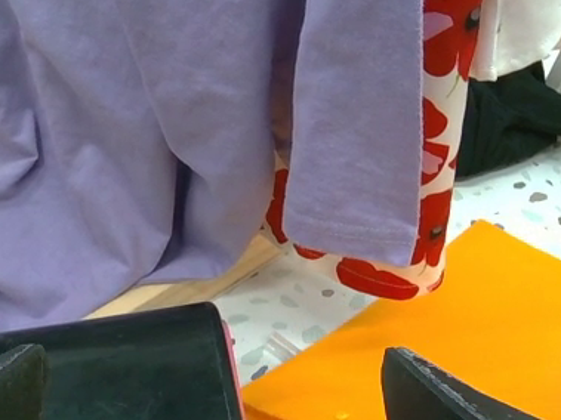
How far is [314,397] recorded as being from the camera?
0.363 metres

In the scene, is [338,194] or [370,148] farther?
[338,194]

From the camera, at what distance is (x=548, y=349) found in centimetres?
41.8

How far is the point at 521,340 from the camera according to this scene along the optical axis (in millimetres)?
424

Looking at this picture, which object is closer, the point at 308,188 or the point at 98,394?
the point at 98,394

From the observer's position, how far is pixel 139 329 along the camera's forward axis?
0.762ft

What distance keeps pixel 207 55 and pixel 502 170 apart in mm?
405

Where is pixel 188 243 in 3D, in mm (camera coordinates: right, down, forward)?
(-68, 25, 422)

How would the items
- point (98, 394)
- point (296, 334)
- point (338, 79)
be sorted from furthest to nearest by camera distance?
point (296, 334), point (338, 79), point (98, 394)

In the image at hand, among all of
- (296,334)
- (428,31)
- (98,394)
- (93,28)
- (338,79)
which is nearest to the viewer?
(98,394)

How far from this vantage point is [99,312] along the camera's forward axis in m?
0.389

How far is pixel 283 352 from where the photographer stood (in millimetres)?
436

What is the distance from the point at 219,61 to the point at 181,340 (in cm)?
13.4

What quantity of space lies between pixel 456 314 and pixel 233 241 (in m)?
0.189

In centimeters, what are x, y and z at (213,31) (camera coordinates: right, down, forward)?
(-3.1, -8.1, 27.2)

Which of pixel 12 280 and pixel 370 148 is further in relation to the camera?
pixel 12 280

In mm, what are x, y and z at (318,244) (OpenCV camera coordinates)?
(19, 18, 294)

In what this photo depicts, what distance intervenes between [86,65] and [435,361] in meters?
0.303

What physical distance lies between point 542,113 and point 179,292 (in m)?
0.399

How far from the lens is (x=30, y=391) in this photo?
128mm

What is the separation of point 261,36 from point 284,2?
1.8 cm

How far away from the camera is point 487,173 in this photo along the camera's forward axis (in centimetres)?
58.8

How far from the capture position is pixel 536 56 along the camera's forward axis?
0.270 meters
